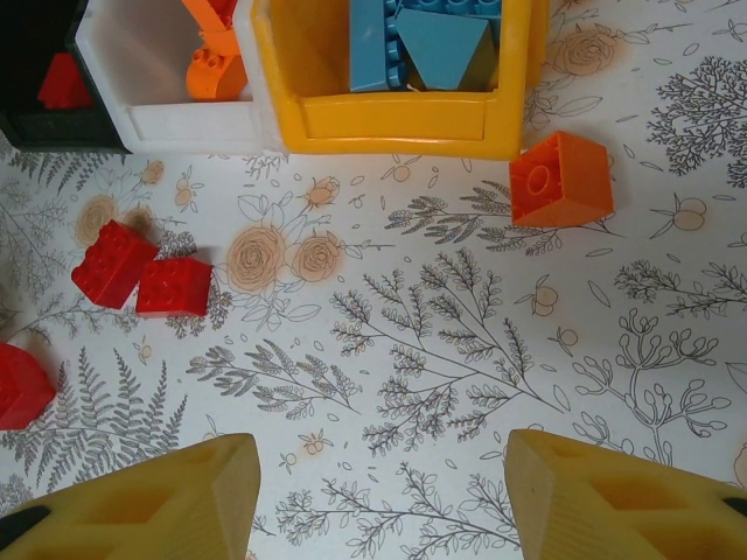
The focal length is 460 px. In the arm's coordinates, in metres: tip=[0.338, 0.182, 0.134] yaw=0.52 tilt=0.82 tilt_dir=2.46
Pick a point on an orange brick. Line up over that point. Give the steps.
Orange brick: at (560, 177)
Going straight down, the gripper lands at: (479, 438)
Error right in the image ≈ 0.047 m
Error up in the image ≈ 0.100 m
Image right, in the arm's axes = (cos(yaw), sin(yaw)) = (cos(0.52), sin(0.52)) = (0.868, 0.497)
Image up, in the arm's axes = (-sin(yaw), cos(yaw)) = (-0.497, 0.868)
Move = error right × image right + error up × image up = 0.047 × (0.868, 0.497) + 0.100 × (-0.497, 0.868) = (-0.009, 0.110) m
Goal = tip + move = (0.338, 0.182) + (-0.009, 0.110) = (0.329, 0.292) m
Length of the move = √((-0.009)² + 0.110²) = 0.110 m
Lined up before the move (within 0.02 m)? 0.110 ≥ 0.02, so no
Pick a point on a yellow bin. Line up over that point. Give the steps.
Yellow bin: at (397, 126)
Going straight down, the gripper lands at: (479, 438)
Error right in the image ≈ -0.019 m
Error up in the image ≈ 0.136 m
Image right, in the arm's axes = (cos(yaw), sin(yaw)) = (cos(0.52), sin(0.52)) = (0.868, 0.497)
Image up, in the arm's axes = (-sin(yaw), cos(yaw)) = (-0.497, 0.868)
Move = error right × image right + error up × image up = -0.019 × (0.868, 0.497) + 0.136 × (-0.497, 0.868) = (-0.084, 0.109) m
Goal = tip + move = (0.338, 0.182) + (-0.084, 0.109) = (0.254, 0.291) m
Length of the move = √((-0.084)² + 0.109²) = 0.138 m
Lined up before the move (within 0.02 m)? 0.138 ≥ 0.02, so no
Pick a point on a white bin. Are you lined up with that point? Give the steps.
White bin: at (175, 117)
Going straight down, the gripper lands at: (479, 438)
Error right in the image ≈ -0.148 m
Error up in the image ≈ 0.175 m
Image right, in the arm's axes = (cos(yaw), sin(yaw)) = (cos(0.52), sin(0.52)) = (0.868, 0.497)
Image up, in the arm's axes = (-sin(yaw), cos(yaw)) = (-0.497, 0.868)
Move = error right × image right + error up × image up = -0.148 × (0.868, 0.497) + 0.175 × (-0.497, 0.868) = (-0.215, 0.078) m
Goal = tip + move = (0.338, 0.182) + (-0.215, 0.078) = (0.123, 0.260) m
Length of the move = √((-0.215)² + 0.078²) = 0.229 m
Lined up (within 0.02 m)? 0.229 ≥ 0.02, so no
